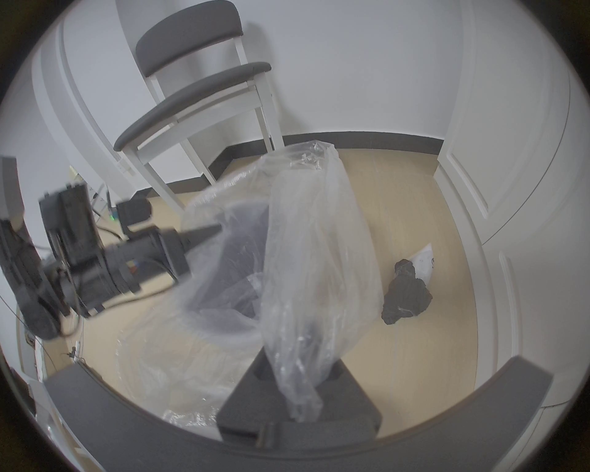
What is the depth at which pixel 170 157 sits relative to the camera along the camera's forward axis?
606 mm

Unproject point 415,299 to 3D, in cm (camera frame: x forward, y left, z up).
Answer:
(24.9, -23.1, -11.9)

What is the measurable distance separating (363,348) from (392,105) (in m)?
0.896

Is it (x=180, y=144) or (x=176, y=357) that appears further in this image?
(x=180, y=144)

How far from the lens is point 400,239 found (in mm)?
429

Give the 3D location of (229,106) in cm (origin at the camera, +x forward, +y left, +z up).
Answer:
(26.1, 13.7, 27.5)

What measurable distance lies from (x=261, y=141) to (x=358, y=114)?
0.509 m

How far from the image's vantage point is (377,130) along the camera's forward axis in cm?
62.0

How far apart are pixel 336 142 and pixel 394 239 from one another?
572 mm

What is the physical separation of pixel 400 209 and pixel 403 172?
23.1cm

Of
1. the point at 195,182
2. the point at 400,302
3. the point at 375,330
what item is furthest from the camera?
the point at 195,182

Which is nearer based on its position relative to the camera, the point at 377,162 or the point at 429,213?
the point at 429,213

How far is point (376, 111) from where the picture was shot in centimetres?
54.5

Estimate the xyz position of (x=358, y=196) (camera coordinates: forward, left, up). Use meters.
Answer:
(0.550, -0.232, 0.150)

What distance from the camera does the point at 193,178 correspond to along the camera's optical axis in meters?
0.706

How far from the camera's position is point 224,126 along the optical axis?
0.718m

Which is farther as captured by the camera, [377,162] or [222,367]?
[377,162]

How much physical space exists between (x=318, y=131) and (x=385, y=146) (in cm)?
34.4

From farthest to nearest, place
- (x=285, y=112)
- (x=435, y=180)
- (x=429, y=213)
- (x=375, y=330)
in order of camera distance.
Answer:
(x=285, y=112) > (x=435, y=180) > (x=429, y=213) > (x=375, y=330)

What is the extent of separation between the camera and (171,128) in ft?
0.801

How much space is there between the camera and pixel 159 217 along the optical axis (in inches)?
30.50

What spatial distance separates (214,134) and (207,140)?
0.283 feet

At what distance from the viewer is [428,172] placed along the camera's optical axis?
0.554 m
